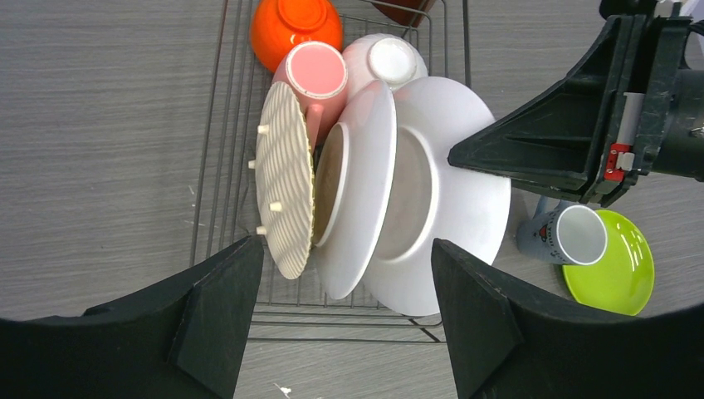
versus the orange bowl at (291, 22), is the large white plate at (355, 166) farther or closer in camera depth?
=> closer
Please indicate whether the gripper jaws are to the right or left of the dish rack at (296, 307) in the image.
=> right
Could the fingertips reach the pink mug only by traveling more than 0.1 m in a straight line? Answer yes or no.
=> yes
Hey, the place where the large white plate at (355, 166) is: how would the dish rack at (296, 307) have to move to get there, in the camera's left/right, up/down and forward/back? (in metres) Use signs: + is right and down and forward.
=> [+0.066, -0.147, -0.151]
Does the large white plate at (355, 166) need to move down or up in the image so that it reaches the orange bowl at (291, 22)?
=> up
